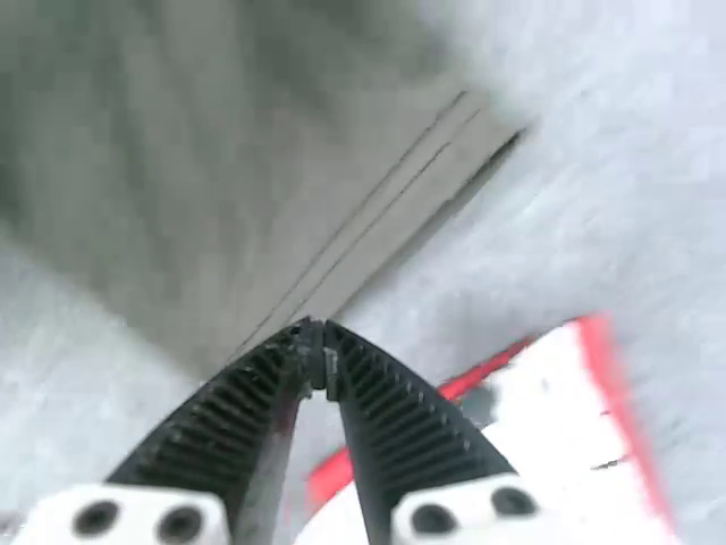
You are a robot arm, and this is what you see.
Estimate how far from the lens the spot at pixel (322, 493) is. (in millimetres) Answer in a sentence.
The distance between the lens and the spot at pixel (322, 493) is 246 mm.
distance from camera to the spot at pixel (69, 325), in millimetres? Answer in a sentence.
The spot at pixel (69, 325) has a depth from the camera of 211 mm.
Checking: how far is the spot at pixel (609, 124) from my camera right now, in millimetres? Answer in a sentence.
The distance from the camera to the spot at pixel (609, 124) is 196 mm.
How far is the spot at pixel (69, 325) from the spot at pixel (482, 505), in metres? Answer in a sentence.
Measured point to point, the spot at pixel (69, 325) and the spot at pixel (482, 505) are 0.192 m apart.
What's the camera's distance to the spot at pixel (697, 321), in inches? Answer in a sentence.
From the lens, the spot at pixel (697, 321) is about 8.9 in away.
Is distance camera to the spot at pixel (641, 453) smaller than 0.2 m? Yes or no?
no
